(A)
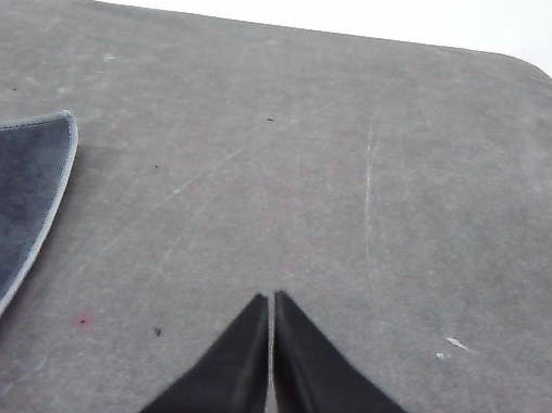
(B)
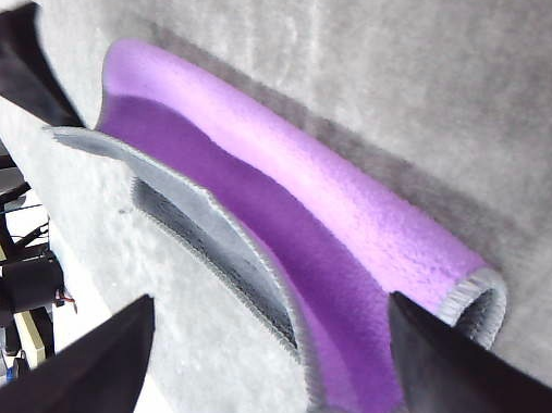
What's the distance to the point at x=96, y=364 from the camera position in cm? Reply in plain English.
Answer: 9.0 cm or so.
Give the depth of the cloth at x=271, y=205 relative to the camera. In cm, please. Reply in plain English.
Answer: Depth: 20.5 cm.
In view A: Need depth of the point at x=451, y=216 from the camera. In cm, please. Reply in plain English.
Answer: I'd say 35.9 cm.
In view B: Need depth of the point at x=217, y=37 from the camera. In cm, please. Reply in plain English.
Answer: 24.2 cm or so.
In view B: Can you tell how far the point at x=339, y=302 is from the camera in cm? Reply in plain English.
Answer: Roughly 17.5 cm from the viewpoint.
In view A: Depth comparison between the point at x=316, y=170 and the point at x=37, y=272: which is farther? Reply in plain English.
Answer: Farther: the point at x=316, y=170
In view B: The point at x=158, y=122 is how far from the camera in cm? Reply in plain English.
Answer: 26.7 cm.
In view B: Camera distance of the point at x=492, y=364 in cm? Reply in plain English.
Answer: I'd estimate 9.0 cm.
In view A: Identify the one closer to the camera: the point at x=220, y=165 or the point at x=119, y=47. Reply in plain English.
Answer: I'd say the point at x=220, y=165.
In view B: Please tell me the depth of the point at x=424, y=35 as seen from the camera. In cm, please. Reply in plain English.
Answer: Around 15.2 cm.
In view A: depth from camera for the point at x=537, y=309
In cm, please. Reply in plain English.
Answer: It's roughly 29.5 cm from the lens.
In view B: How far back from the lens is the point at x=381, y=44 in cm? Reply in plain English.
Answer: About 16.5 cm.
